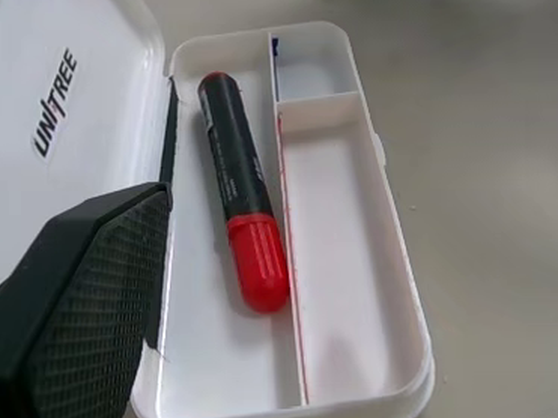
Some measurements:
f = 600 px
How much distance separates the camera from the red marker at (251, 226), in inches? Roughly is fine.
8
